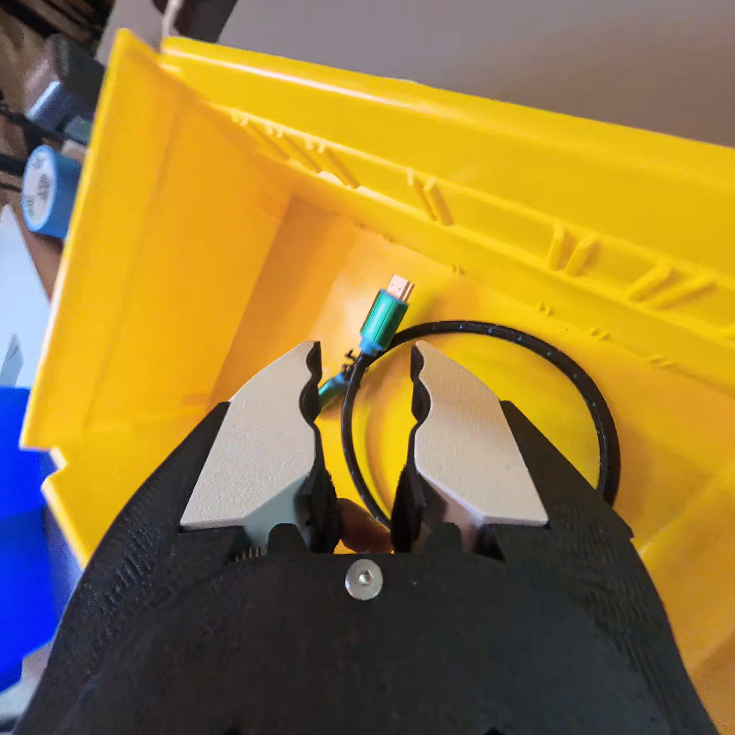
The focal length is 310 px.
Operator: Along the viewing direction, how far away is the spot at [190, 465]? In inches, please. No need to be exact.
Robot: 3
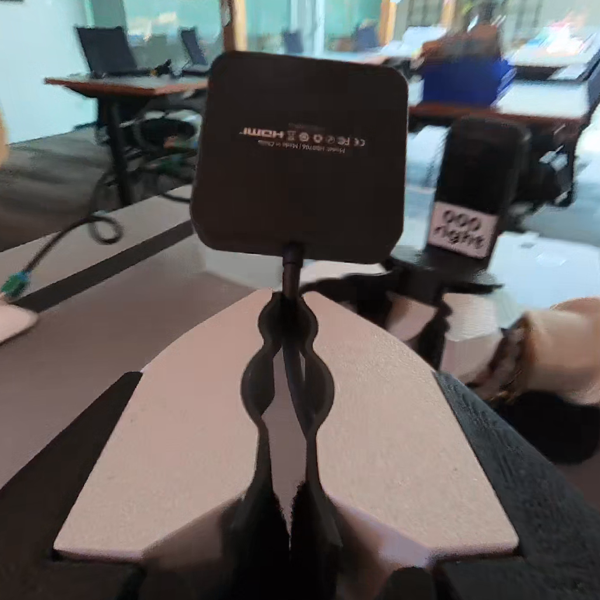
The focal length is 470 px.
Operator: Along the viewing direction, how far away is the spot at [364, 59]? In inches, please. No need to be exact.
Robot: 192
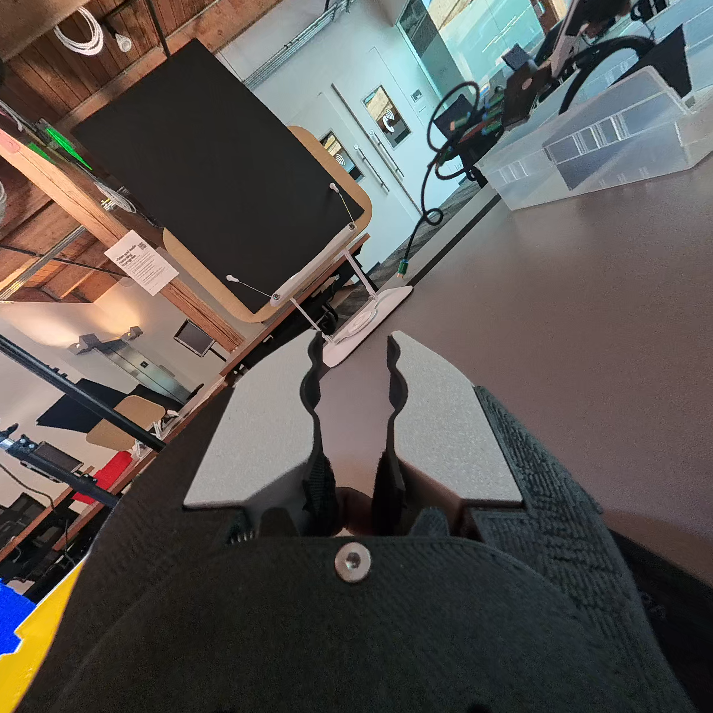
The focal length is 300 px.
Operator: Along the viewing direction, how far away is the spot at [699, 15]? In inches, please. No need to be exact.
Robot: 13
